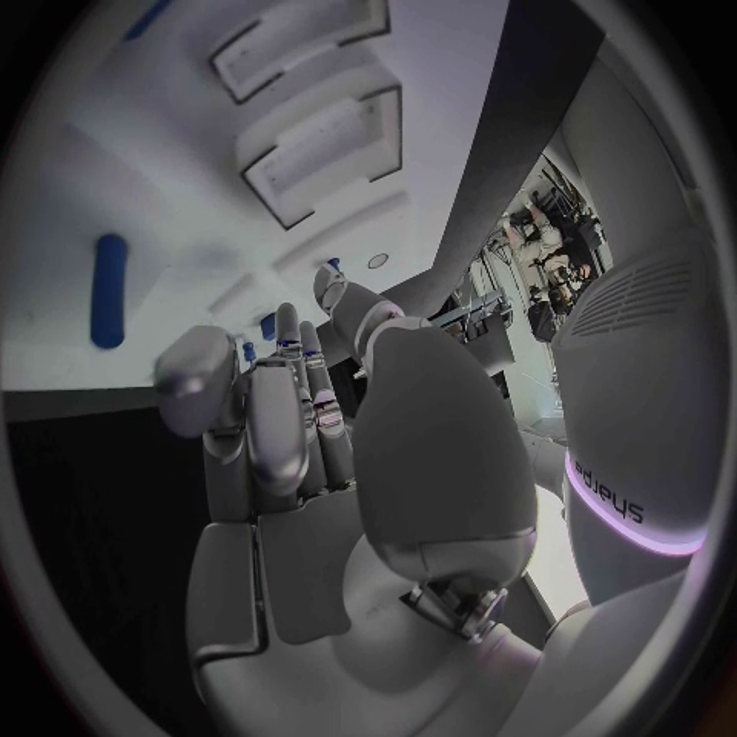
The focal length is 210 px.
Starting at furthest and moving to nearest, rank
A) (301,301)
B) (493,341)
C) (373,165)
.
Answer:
1. (493,341)
2. (301,301)
3. (373,165)

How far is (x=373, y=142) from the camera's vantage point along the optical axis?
2.70 inches

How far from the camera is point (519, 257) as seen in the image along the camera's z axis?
6.206ft

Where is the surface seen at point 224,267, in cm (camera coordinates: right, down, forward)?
(-9.3, -5.4, 11.6)

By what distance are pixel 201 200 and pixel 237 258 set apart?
48 millimetres

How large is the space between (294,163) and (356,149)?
1.08 inches

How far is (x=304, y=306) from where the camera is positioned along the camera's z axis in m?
0.215

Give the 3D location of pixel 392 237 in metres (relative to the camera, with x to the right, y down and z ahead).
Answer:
(0.026, -0.092, 0.167)

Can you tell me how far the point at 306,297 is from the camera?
0.649ft

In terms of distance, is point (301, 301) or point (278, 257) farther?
point (301, 301)

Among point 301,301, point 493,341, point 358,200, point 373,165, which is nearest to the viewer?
point 373,165

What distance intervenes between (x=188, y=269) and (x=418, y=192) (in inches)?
6.49

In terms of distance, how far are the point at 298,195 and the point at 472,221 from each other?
21.4 centimetres

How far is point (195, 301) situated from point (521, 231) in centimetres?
296.3

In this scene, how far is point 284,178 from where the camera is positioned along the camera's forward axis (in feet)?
0.224

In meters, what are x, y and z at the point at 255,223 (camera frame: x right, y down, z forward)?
(-0.062, -0.067, 0.100)

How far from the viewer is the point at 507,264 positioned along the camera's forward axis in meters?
2.451

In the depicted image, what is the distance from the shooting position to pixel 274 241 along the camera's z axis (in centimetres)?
12.0

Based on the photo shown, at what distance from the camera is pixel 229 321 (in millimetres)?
168

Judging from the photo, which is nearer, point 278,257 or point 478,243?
point 278,257

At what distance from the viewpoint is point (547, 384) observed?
2.524 m

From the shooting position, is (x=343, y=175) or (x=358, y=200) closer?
(x=343, y=175)

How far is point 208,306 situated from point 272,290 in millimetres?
56
